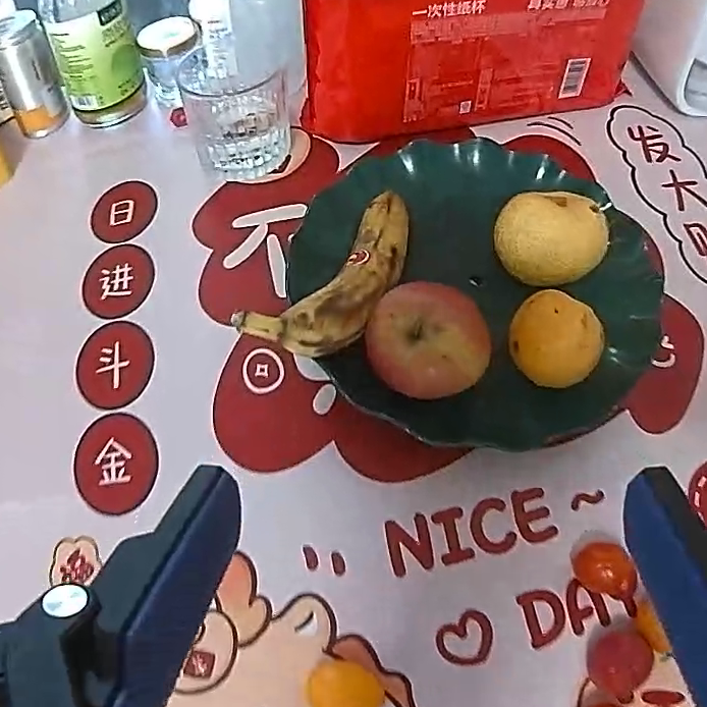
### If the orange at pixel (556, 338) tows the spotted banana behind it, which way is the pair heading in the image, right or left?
right

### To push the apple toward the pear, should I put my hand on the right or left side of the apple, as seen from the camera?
left

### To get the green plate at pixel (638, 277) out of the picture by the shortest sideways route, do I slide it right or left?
right

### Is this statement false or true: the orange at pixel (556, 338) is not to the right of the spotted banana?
false

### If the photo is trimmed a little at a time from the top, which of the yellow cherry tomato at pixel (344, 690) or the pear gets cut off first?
the pear

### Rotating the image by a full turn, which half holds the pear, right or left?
right

